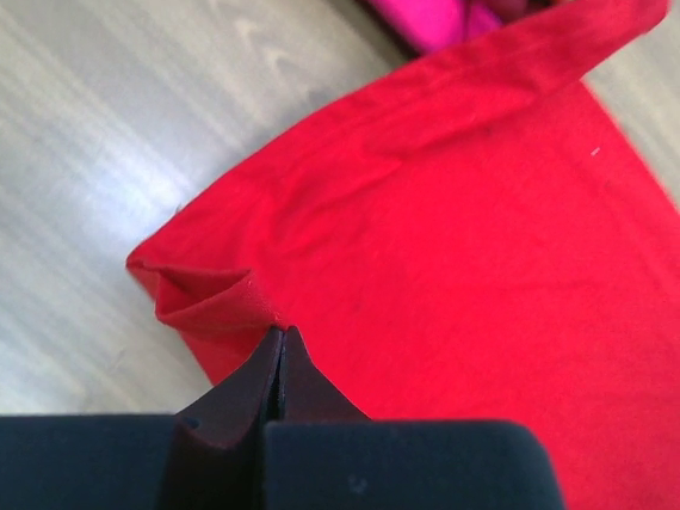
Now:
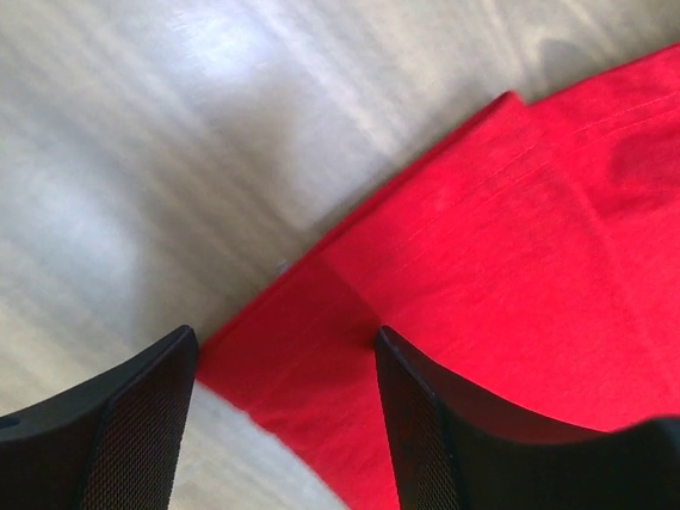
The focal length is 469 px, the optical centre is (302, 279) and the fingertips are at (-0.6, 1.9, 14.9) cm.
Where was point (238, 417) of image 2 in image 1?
[156, 314]
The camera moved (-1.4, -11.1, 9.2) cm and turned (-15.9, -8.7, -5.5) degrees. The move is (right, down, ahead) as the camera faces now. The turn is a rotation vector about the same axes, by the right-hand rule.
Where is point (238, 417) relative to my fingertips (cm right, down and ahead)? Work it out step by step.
In image 1: (156, 314)
Lens distortion: small
With the camera's turn undone = (156, 314) rotated by (15.9, 8.7, 5.5) degrees = (233, 173)
Shift in y = 173 - 417 = -244 px
Pixels from centre = 173 - 279 = -106 px
Depth = (focal length * move down - pixels from centre * move ahead) / shift = (469 * (-11.1) - (-106) * 9.2) / (-244) = (-5205.9 - (-975.2)) / (-244) = -4230.7 / (-244) = 17.3 cm
Right of the camera = (x - centre x) * depth / focal length = (238 - 302) * 17.3 / 469 = -2.4 cm
Down from the camera = (y - centre y) * depth / focal length = (417 - 279) * 17.3 / 469 = 5.1 cm
From the fingertips = (right, down, depth) - fingertips = (-2.4, 5.1, 17.3) - (-0.6, 1.9, 14.9) = (-1.8, 3.2, 2.4) cm
Between the fingers? no
